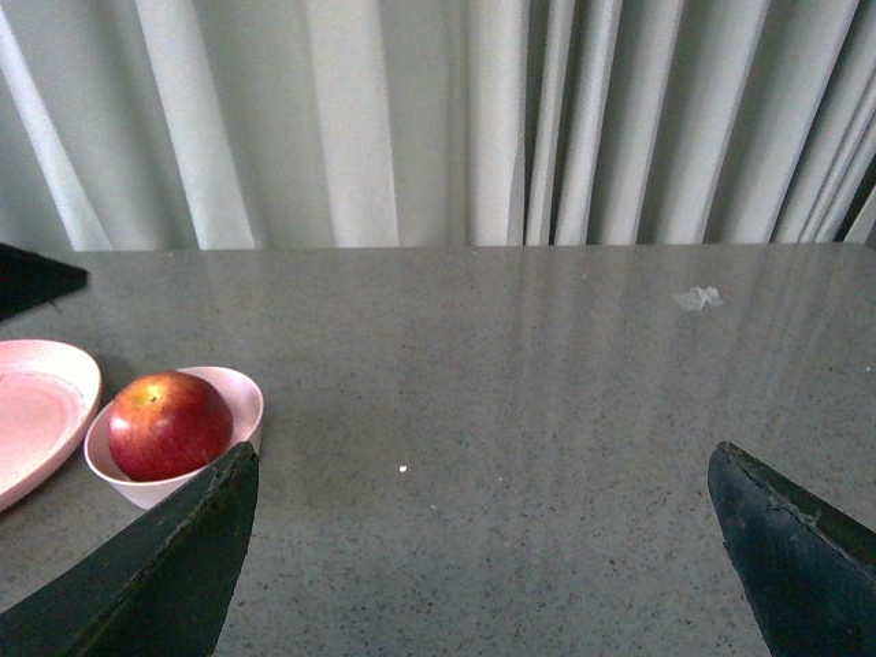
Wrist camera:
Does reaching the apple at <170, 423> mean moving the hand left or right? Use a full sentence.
Relative to the gripper, the apple at <170, 423> is on the left.

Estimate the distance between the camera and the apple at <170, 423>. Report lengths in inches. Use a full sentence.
In this image, the depth of the apple at <170, 423> is roughly 13.7 in.

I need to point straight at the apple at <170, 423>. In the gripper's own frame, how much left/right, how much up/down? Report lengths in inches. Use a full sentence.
Move the gripper 7.1 in to the left and 6.0 in down.

